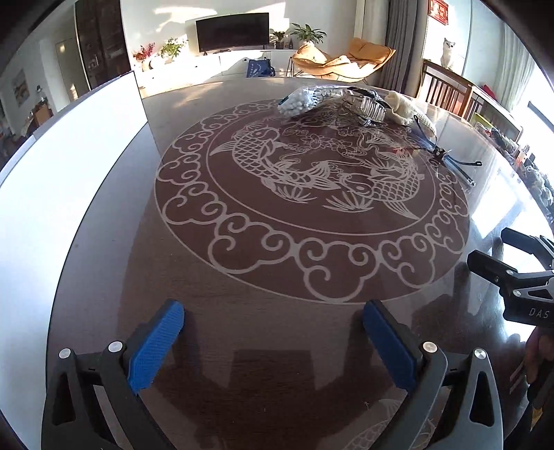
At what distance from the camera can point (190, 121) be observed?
0.834 feet

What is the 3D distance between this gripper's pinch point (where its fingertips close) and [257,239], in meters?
0.037

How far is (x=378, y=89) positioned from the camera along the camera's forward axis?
40.3 centimetres

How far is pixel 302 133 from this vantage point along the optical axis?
8.70 inches

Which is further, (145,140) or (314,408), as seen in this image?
(145,140)

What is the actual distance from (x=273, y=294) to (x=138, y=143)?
27.3 centimetres

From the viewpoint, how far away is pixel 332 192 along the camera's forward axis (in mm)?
165

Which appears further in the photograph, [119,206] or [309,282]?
[119,206]

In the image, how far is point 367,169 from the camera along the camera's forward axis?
18.6 cm

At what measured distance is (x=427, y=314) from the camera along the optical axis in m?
0.106

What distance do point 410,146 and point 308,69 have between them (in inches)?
66.34

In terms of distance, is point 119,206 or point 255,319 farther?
point 119,206

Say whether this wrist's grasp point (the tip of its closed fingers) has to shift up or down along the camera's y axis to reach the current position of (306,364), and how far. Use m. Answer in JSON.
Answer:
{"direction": "down", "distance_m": 0.030}

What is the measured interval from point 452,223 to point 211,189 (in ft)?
0.736

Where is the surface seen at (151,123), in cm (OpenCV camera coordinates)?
(-19.6, -19.1, 27.0)

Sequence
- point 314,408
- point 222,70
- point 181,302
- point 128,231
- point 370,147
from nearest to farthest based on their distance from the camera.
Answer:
point 314,408, point 181,302, point 128,231, point 370,147, point 222,70

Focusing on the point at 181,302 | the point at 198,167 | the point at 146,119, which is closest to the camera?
the point at 181,302

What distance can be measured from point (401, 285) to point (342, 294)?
0.142ft

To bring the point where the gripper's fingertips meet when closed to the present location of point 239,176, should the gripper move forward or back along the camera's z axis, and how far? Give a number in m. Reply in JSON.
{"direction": "forward", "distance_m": 0.046}

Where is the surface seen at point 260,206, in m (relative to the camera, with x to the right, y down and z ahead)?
(-0.008, -0.025, 0.156)

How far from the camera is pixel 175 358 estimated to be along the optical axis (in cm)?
9.6

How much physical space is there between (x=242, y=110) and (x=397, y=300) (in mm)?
297

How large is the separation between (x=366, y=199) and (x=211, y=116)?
0.778 ft

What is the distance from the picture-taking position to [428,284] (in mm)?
118

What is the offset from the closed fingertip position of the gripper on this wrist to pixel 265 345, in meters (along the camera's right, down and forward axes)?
(-0.003, 0.021, -0.028)

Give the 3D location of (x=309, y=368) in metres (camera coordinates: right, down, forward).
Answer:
(0.019, 0.066, 0.095)

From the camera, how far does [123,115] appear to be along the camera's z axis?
20.7 cm
